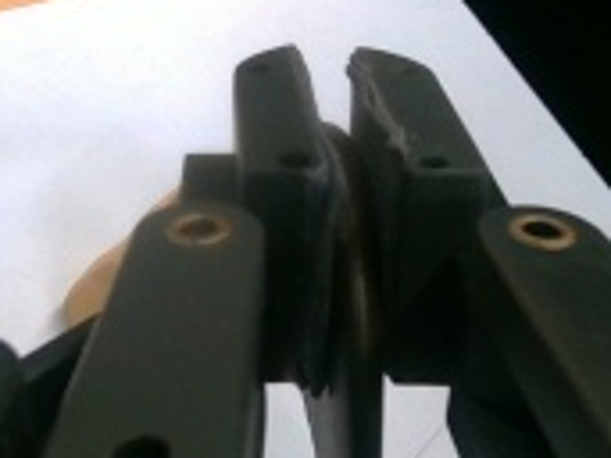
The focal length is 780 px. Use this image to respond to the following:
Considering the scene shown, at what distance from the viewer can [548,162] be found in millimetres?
598

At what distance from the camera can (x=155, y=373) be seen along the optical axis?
0.06 meters

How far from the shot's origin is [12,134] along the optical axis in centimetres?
34.6

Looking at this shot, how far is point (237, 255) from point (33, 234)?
276mm

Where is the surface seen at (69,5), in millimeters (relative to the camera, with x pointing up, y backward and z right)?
(118, -400, -125)

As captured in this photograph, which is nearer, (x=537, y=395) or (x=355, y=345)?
(x=537, y=395)

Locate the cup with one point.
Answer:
(98,280)

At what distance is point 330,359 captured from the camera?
0.10 metres

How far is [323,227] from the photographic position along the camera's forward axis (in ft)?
0.30

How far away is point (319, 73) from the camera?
49.1 centimetres

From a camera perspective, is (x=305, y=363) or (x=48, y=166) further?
(x=48, y=166)

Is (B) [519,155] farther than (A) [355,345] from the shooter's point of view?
Yes

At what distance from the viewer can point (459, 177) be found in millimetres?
86

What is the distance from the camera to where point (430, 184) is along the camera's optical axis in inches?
3.39

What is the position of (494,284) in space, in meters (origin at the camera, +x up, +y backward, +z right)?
(-0.005, -0.078, 0.019)

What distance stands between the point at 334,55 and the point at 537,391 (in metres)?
0.46

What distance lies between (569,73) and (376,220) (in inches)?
49.24

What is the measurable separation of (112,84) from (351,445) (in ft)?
1.09
